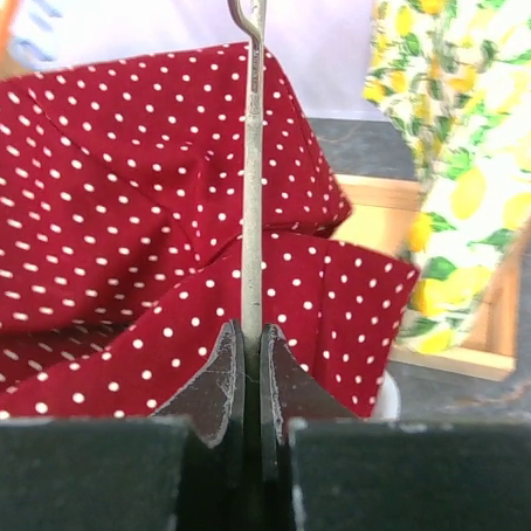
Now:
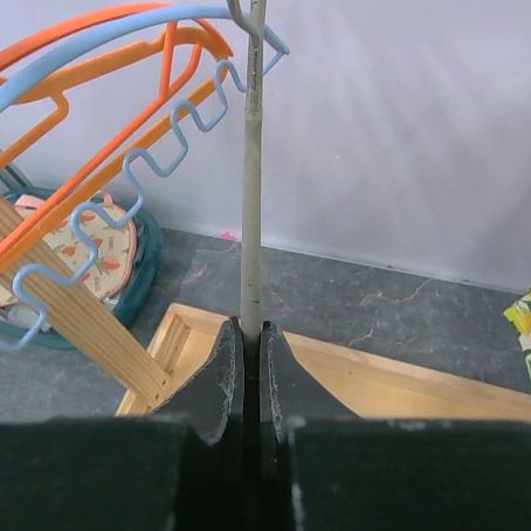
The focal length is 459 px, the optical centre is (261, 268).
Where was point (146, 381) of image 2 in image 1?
hidden
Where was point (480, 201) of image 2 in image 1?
hidden
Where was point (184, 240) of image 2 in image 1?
hidden
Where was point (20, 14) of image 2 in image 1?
out of view
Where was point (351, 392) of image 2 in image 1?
hidden
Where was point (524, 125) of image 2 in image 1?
out of view
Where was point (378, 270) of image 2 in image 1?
[318, 120]
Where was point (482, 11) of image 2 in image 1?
out of view
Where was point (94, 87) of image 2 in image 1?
out of view
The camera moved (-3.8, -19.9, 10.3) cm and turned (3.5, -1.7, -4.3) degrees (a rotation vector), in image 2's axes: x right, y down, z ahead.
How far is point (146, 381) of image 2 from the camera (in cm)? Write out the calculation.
Same point in image 1: hidden, so can't triangulate
Depth by eye ≈ 57.9 cm
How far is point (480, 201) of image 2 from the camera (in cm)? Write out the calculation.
Same point in image 1: hidden, so can't triangulate
Depth by eye ≈ 53.1 cm
